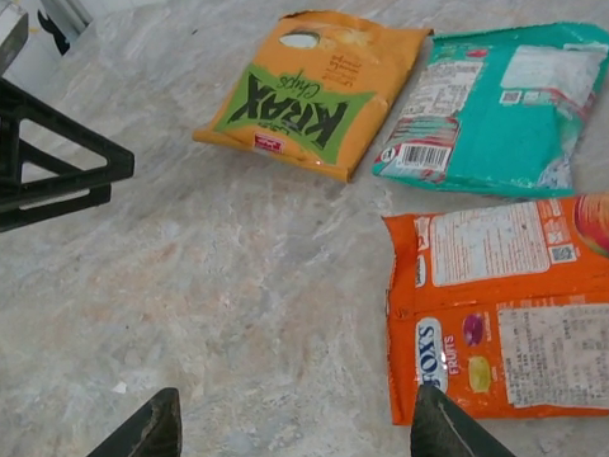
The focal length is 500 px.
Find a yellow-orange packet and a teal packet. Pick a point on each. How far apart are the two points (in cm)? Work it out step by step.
Yellow-orange packet: pixel (317, 89), depth: about 42.6 cm
Teal packet: pixel (492, 118), depth: about 33.1 cm
Gap across the image: about 12.1 cm
Depth gap = 42.6 - 33.1 = 9.5 cm
Total distance = sqrt(gap across the image^2 + depth gap^2) = sqrt(12.1^2 + 9.5^2) = 15.4 cm
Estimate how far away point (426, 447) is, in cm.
8.4
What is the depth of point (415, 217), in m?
0.330
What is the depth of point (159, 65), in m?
0.626
